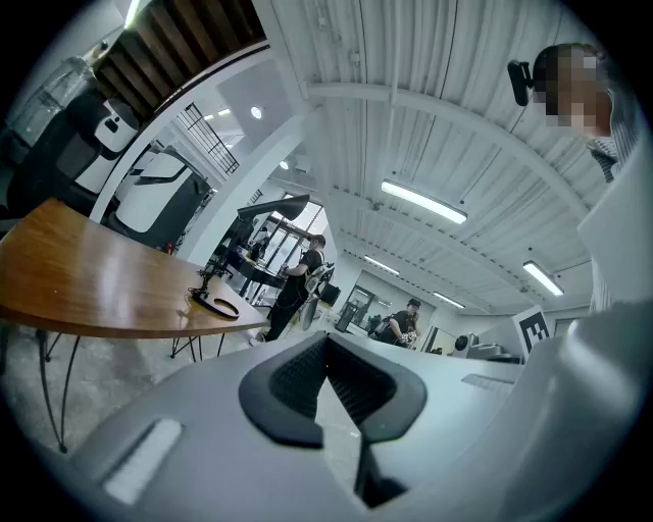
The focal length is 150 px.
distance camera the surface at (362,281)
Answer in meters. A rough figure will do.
5.0 m

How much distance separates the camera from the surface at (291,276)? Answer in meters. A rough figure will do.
1.8 m

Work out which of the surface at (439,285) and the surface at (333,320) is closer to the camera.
the surface at (439,285)

